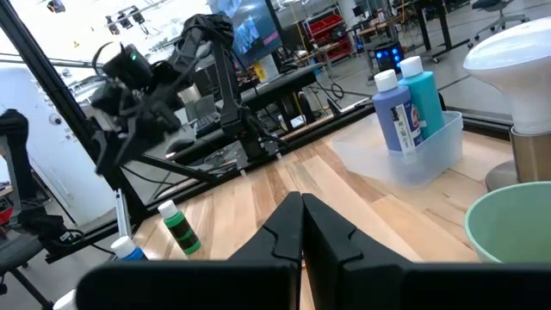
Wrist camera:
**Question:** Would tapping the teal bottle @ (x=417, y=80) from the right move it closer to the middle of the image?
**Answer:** yes

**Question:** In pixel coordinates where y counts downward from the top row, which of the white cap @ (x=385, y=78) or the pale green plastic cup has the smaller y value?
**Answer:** the white cap

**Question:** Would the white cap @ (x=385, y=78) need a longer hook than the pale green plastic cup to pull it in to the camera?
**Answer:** yes

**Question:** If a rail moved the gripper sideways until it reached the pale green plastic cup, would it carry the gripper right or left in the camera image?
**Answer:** right

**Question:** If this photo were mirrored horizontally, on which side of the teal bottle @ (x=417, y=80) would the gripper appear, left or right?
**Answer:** right

